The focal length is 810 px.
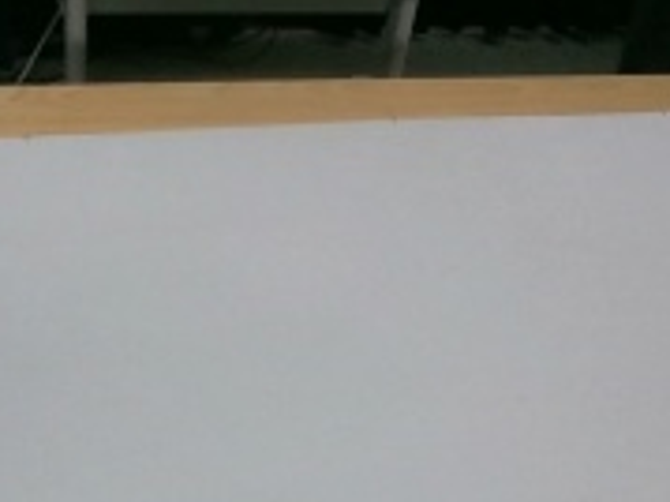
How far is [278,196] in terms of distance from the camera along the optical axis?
0.380 metres

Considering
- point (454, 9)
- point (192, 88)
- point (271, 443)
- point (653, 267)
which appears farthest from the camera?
point (454, 9)

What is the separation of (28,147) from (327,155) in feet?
0.489

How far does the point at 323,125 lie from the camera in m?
0.454

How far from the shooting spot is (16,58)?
6.391 ft

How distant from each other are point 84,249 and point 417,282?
13.7 cm

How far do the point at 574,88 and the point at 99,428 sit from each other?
47.9cm

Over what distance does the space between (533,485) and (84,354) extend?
0.501 feet

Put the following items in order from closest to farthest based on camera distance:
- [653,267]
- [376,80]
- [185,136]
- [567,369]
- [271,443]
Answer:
[271,443] < [567,369] < [653,267] < [185,136] < [376,80]

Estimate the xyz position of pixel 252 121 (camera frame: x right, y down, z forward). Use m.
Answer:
(-0.049, -0.076, 0.480)

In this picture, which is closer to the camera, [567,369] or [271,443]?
[271,443]

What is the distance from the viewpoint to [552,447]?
0.273 metres

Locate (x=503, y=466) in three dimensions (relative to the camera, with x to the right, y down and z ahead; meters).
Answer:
(0.053, 0.069, 0.262)

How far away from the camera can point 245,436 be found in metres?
0.253

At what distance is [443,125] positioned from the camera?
480 millimetres

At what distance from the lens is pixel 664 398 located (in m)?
0.305

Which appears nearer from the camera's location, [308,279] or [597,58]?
[308,279]

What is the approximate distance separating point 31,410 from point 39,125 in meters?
0.236

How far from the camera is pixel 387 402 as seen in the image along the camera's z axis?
277mm

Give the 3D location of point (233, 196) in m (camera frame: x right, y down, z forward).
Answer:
(-0.047, -0.025, 0.373)

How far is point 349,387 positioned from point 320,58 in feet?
7.180

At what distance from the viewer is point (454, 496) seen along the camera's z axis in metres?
0.248

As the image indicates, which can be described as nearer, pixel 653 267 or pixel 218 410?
pixel 218 410
